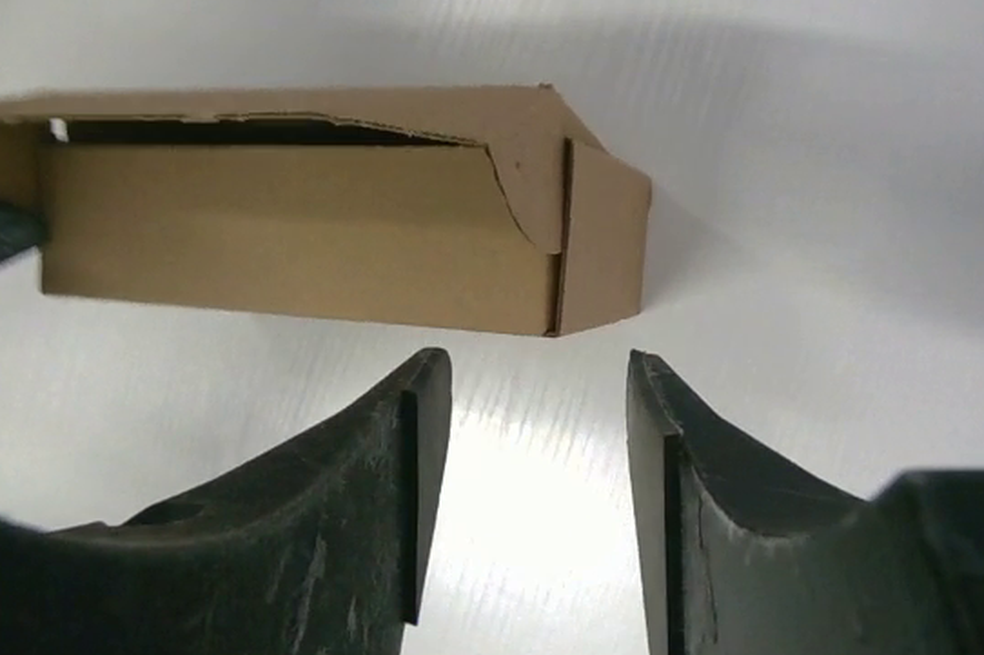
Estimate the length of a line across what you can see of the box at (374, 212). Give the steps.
Physical span ≈ 19.5 cm
Edge pixels: (42, 218), (650, 208)
Apparent span = √((650 − 42)² + (218 − 208)²) = 608 px
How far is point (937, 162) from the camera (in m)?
0.256
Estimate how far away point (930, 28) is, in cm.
25.7
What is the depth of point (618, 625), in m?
0.290
